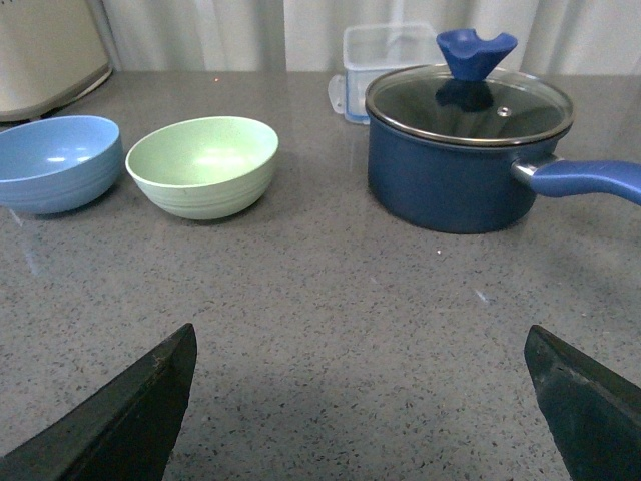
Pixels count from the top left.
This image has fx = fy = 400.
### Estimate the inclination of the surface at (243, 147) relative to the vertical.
21°.

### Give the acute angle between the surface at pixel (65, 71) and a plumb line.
0°.

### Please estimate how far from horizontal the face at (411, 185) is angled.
86°.

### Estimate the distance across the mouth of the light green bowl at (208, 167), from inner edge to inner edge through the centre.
12.2 centimeters.

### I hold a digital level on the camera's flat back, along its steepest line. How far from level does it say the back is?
51°.

